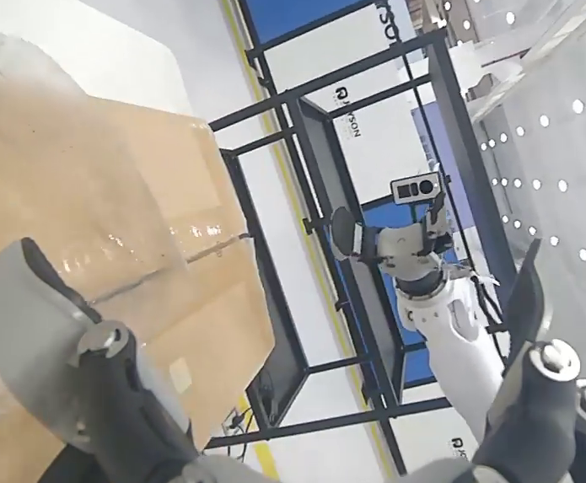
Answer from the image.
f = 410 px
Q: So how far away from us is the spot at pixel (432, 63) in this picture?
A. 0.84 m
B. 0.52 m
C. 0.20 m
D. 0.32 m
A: A. 0.84 m
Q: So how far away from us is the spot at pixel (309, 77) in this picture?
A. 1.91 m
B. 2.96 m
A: B. 2.96 m
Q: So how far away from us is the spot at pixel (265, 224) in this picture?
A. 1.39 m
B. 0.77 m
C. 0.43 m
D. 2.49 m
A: D. 2.49 m
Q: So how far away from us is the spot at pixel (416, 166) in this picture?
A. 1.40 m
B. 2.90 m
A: B. 2.90 m
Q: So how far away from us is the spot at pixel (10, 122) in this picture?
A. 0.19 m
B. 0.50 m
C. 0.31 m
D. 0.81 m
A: A. 0.19 m
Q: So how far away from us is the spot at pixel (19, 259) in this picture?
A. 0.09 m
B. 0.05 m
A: A. 0.09 m
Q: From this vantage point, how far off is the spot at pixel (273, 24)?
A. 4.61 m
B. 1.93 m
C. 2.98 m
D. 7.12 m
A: C. 2.98 m
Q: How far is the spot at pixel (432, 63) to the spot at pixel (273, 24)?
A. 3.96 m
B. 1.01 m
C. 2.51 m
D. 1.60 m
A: C. 2.51 m
